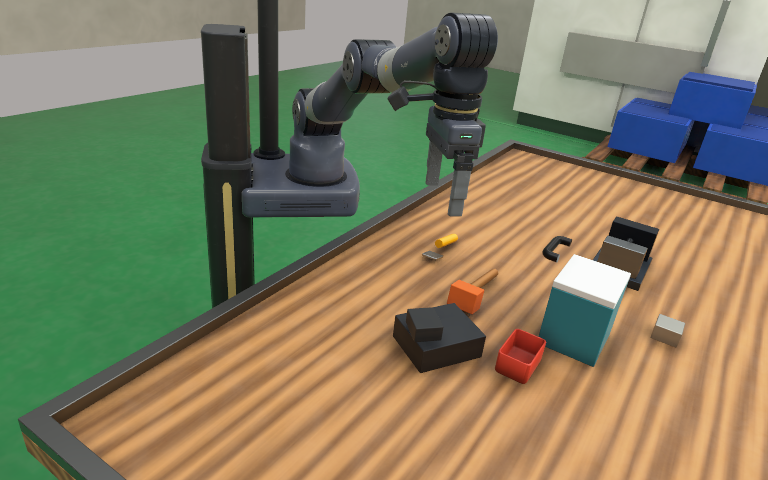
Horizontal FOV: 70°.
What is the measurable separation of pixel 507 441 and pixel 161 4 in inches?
333.58

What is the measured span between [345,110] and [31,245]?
2277 millimetres

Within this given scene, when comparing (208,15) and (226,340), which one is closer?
(226,340)

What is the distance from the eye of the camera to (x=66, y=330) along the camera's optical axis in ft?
7.221

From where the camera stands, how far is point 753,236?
1.598 m

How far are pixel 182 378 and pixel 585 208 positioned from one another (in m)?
1.267

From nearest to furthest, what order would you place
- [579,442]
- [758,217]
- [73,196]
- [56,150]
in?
[579,442] < [758,217] < [73,196] < [56,150]

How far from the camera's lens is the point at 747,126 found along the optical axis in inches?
168.35

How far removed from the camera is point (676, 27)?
14.938 feet

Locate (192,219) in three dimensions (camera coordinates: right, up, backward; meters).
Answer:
(-1.099, 0.118, -3.141)

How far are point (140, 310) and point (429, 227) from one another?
1.513 meters

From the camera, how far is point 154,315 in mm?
2336

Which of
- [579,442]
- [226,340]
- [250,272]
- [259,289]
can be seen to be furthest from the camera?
[250,272]

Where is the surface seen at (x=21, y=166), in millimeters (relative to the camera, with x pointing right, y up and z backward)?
(-2373, 481, -3583)

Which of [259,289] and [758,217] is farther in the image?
[758,217]

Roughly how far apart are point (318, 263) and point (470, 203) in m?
0.592

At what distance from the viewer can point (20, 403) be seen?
1853 mm

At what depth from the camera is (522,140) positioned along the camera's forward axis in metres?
5.128

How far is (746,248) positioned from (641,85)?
12.345 ft

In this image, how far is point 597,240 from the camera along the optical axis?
4.859ft

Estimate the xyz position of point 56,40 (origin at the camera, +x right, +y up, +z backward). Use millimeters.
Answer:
(-4022, 2450, -6721)

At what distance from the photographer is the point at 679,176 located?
403.8cm
